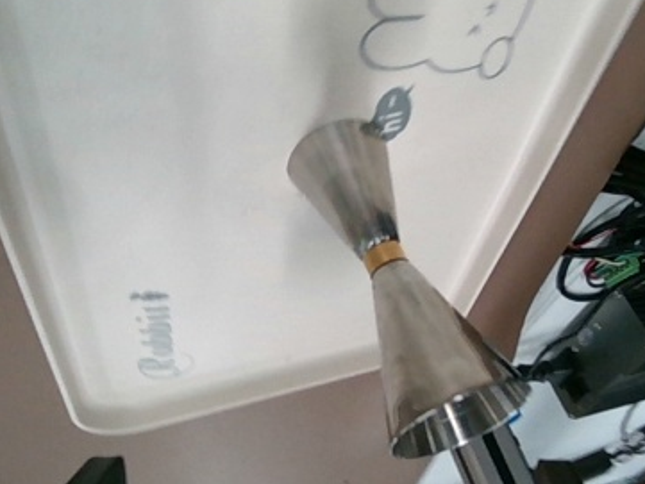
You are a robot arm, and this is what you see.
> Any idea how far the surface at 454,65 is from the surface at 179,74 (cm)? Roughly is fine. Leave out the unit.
10
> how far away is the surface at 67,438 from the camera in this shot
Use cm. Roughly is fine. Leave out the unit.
40
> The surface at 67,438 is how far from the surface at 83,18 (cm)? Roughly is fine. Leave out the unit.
28
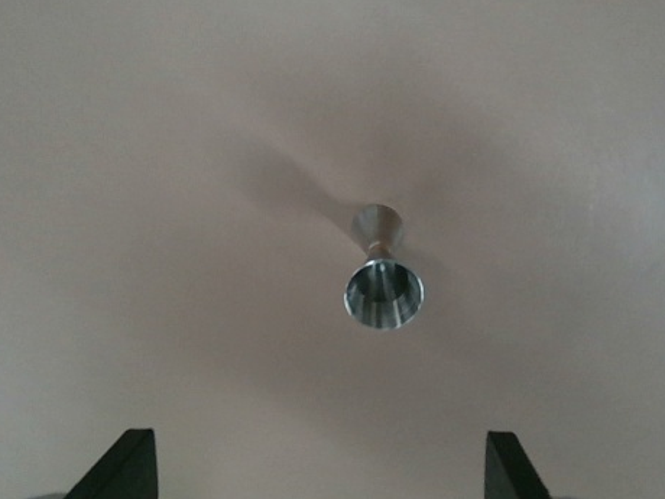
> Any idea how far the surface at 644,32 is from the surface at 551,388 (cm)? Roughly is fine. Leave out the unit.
30
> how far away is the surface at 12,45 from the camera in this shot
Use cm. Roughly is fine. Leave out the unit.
40
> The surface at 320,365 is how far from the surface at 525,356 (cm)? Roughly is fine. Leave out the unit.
18
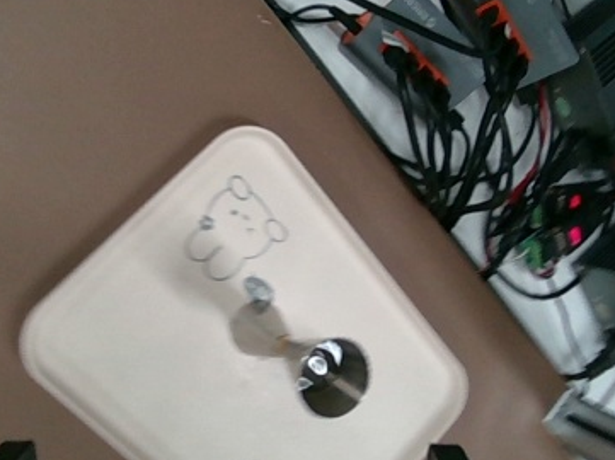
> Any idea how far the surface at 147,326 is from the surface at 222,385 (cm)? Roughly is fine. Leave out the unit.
7
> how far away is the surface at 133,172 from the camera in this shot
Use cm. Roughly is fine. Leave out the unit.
42
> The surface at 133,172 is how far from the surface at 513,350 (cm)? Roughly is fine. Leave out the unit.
36
